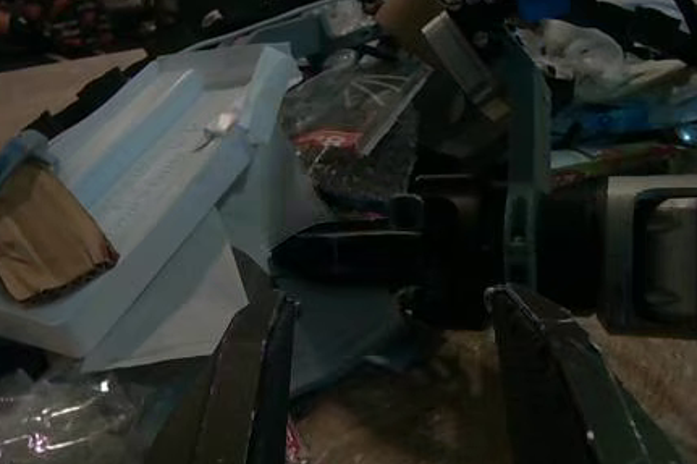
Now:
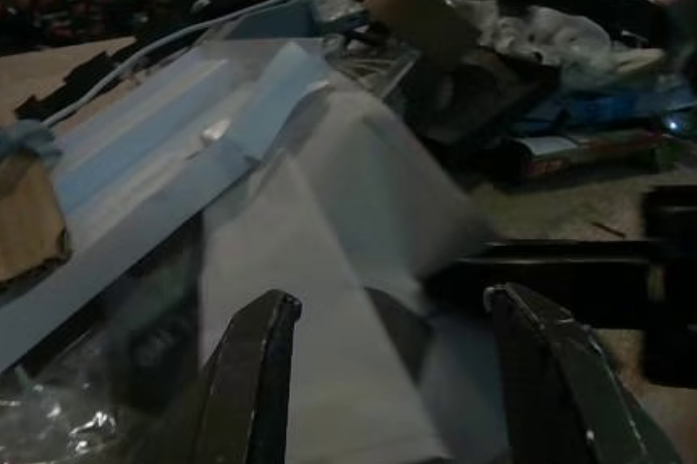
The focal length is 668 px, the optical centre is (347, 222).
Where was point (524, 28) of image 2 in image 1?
[536, 40]
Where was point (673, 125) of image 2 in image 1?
[687, 137]
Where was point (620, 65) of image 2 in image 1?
[633, 77]
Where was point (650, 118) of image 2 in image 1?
[664, 130]
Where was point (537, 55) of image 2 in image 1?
[550, 68]
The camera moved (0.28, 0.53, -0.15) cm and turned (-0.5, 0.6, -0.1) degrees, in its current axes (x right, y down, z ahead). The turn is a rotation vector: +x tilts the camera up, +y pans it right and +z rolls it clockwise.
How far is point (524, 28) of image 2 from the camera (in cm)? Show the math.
Same point in image 1: (536, 40)
Lens distortion: small
Corrected for the turn = (536, 40) rotated by (0.5, -0.6, 0.1) degrees = (529, 35)
Shift in y = 35 - 28 = 7 px, too small to triangulate
Depth by eye ≈ 47.5 cm
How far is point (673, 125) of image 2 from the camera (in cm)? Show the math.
Same point in image 1: (687, 137)
Lens distortion: small
Corrected for the turn = (687, 137) rotated by (0.5, -0.6, 0.1) degrees = (679, 132)
Shift in y = 132 - 125 = 7 px, too small to triangulate
Depth by eye ≈ 50.6 cm
